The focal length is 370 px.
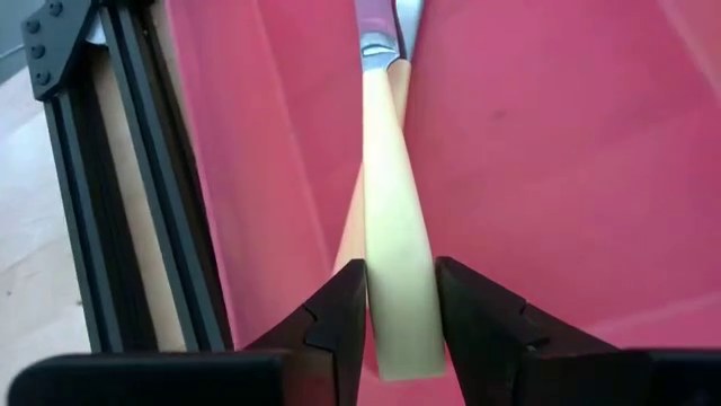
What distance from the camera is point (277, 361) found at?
3.5 centimetres

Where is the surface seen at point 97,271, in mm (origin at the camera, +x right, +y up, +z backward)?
(-146, -35, -198)

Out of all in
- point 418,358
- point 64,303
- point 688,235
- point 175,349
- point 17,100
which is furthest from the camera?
point 17,100

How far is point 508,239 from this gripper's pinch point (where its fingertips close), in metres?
0.064

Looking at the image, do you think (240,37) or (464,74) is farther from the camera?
(240,37)

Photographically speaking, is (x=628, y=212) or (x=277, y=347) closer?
(x=277, y=347)

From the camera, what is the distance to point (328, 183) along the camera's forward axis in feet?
0.580

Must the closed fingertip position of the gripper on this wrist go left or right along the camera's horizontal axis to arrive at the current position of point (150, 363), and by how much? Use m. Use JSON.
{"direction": "left", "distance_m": 0.031}

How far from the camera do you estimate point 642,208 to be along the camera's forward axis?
0.137m

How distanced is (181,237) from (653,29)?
0.752 ft

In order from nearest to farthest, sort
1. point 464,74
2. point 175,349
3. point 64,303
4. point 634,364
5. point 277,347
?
1. point 634,364
2. point 277,347
3. point 464,74
4. point 175,349
5. point 64,303

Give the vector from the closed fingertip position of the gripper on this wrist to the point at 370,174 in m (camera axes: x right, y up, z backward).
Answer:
(-0.008, 0.029, -0.004)

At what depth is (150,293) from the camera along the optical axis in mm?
201

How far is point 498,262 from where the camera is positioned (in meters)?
0.150

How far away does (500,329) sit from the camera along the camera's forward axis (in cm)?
6.6

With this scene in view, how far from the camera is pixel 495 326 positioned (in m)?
0.068

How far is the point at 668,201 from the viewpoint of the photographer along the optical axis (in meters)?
0.135

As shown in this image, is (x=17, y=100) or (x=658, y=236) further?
(x=17, y=100)

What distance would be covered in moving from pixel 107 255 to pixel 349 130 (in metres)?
0.152

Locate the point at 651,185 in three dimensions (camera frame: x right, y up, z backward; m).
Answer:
(0.110, 0.008, -0.137)

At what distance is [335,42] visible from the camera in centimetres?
18.6

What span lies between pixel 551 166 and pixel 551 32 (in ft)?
0.194

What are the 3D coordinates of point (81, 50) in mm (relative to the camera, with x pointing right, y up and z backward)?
(-177, 98, -226)

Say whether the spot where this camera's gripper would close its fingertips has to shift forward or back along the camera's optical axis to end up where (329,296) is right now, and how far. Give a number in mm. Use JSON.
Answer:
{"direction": "back", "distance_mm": 30}

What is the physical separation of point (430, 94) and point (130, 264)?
0.614 feet

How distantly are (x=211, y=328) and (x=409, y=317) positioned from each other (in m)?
0.120

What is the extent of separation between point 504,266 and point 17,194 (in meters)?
0.302
